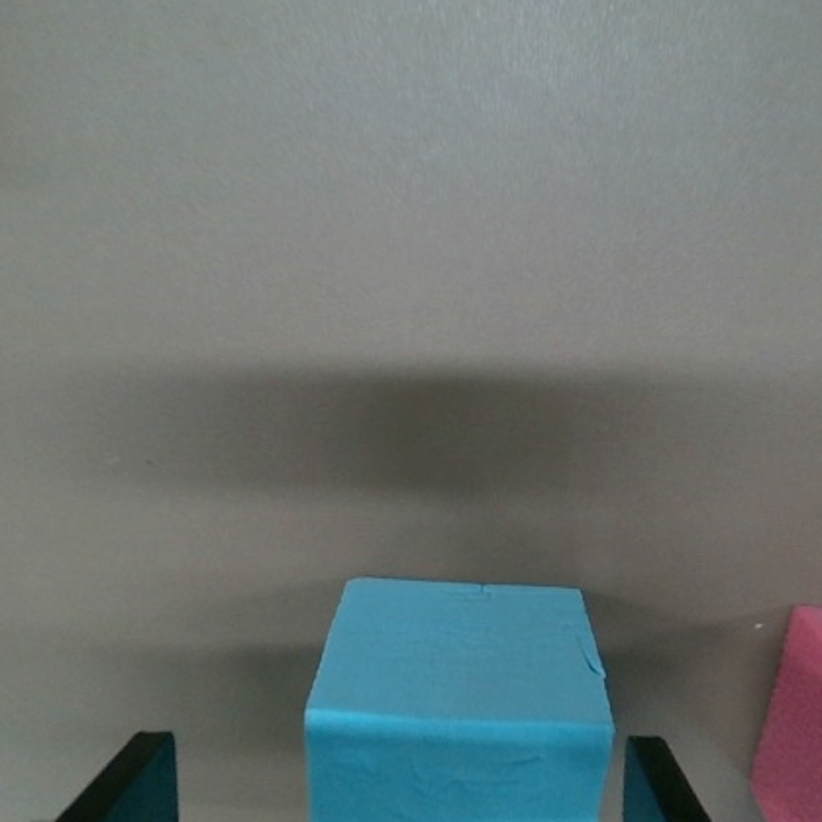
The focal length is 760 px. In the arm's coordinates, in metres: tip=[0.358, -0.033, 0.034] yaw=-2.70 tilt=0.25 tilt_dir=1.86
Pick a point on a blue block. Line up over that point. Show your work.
Blue block: pixel (462, 752)
Where the gripper would land: (403, 753)
Gap right in the picture: about 0.013 m
Gap up in the picture: about 0.011 m
Picture right, in the arm's axes = (cos(yaw), sin(yaw)) = (cos(-2.70), sin(-2.70)) = (-0.904, -0.427)
Picture up, in the arm's axes = (-sin(yaw), cos(yaw)) = (0.427, -0.904)
Move = gap right * picture right + gap up * picture up = 0.013 * (-0.904, -0.427) + 0.011 * (0.427, -0.904) = (-0.007, -0.015) m
New position = tip + move = (0.358, -0.033) + (-0.007, -0.015) = (0.351, -0.048) m
Length of the move = sqrt((-0.007)^2 + (-0.015)^2) = 0.017 m
Lined up to begin with (within 0.02 m)? 0.017 < 0.02, so yes
